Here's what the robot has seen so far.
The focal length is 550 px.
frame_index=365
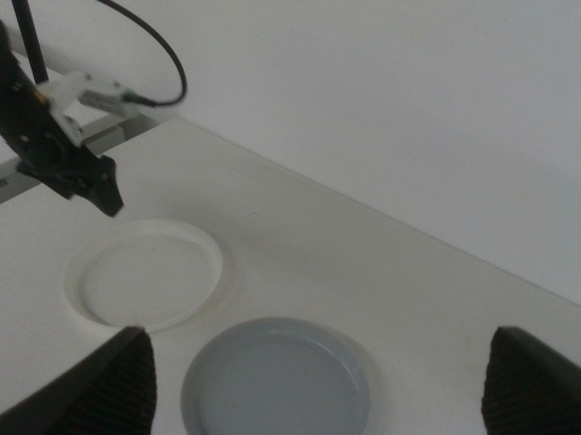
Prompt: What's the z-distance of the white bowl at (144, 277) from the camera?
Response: 67.7 centimetres

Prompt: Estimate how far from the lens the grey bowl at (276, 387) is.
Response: 55.6 centimetres

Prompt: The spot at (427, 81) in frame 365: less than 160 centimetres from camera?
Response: yes

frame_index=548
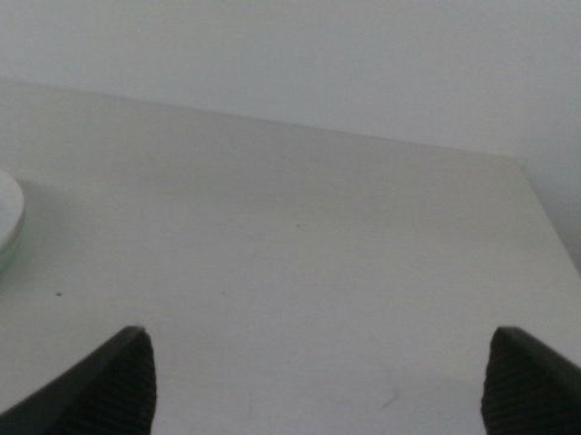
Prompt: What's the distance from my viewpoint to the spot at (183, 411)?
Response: 28.1 centimetres

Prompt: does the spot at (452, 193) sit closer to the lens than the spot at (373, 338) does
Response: no

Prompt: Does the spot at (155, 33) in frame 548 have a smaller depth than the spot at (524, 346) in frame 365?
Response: no

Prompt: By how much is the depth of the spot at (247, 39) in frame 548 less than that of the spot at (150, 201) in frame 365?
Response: 20.2 centimetres

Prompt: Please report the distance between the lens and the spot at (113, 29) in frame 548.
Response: 59.8 centimetres

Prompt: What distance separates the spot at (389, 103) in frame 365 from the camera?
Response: 68.8 centimetres

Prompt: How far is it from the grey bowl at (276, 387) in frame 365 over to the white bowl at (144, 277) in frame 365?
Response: 22.7 centimetres

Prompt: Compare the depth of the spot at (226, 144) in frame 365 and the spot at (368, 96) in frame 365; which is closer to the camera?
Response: the spot at (368, 96) in frame 365

